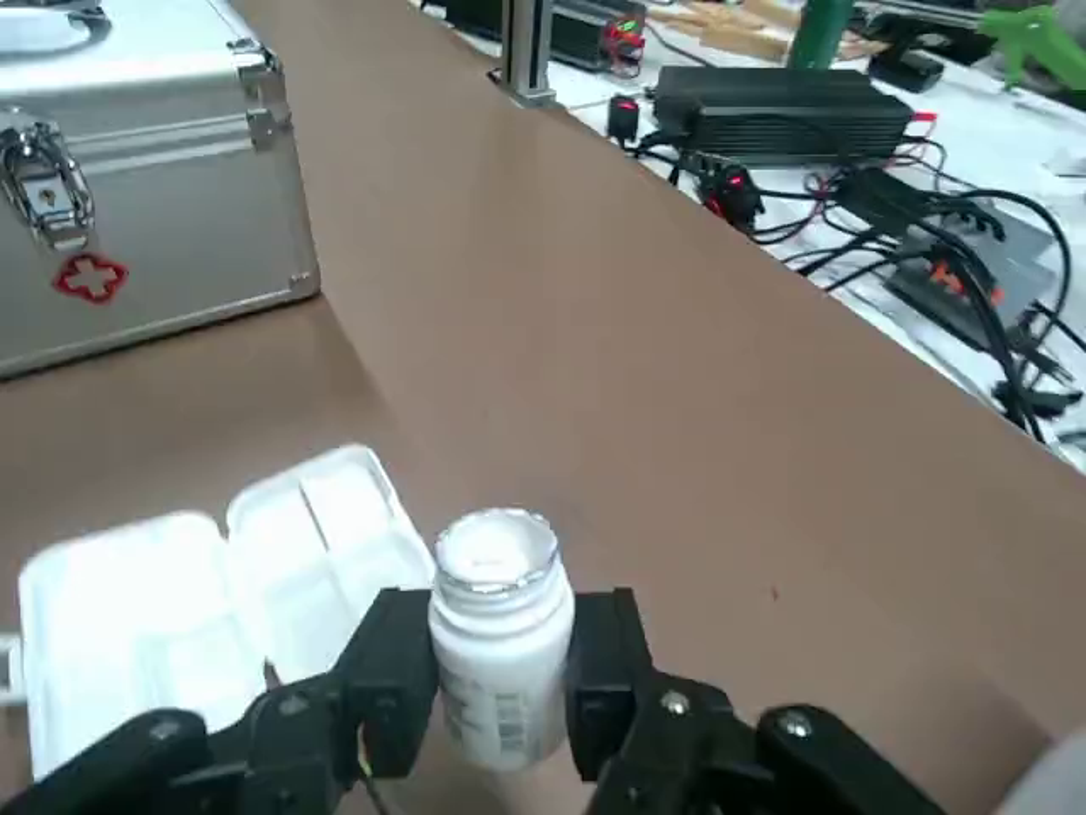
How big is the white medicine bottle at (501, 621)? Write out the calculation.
Physical span: about 5.3 cm
Edges: (501, 508), (501, 771)
Apparent span = 771 - 508 = 263 px
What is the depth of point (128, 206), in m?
0.342
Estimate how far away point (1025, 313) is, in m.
0.499
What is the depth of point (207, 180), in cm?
35.6
